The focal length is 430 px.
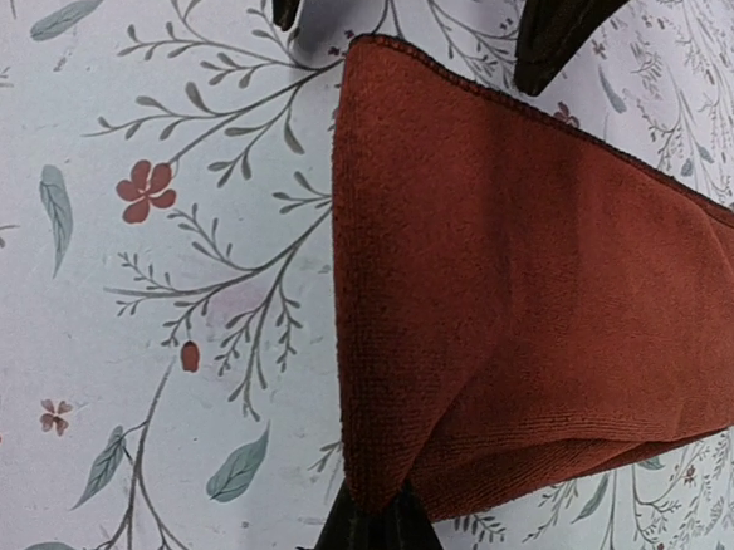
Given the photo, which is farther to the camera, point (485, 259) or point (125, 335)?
point (485, 259)

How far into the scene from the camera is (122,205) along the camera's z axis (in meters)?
0.105

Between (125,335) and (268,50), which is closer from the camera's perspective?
(125,335)

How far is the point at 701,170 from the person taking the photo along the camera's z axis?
215mm

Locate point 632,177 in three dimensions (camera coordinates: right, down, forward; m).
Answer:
(0.126, -0.046, 0.172)

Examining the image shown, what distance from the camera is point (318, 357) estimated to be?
4.76 inches

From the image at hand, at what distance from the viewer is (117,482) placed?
3.80 inches

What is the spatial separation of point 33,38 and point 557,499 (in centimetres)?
25.8

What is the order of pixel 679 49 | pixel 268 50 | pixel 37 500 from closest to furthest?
pixel 37 500 < pixel 268 50 < pixel 679 49

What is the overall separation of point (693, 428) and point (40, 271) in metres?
0.286

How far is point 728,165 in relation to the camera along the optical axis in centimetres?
23.6

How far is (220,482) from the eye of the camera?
0.351 feet

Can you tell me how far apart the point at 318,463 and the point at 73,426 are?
0.236 ft

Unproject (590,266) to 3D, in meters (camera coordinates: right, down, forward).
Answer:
(0.088, -0.003, 0.154)

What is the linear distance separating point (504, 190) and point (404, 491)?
0.107 meters

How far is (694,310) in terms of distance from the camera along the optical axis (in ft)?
0.579

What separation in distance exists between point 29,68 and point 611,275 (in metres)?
0.227

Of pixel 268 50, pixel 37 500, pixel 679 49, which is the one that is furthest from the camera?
pixel 679 49

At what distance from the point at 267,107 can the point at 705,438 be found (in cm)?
29.4

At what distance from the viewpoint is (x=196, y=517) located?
0.338ft

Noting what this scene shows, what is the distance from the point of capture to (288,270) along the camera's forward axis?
0.120m

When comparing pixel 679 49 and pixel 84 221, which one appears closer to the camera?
pixel 84 221

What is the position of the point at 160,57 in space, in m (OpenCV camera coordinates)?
(-0.065, -0.068, 0.112)
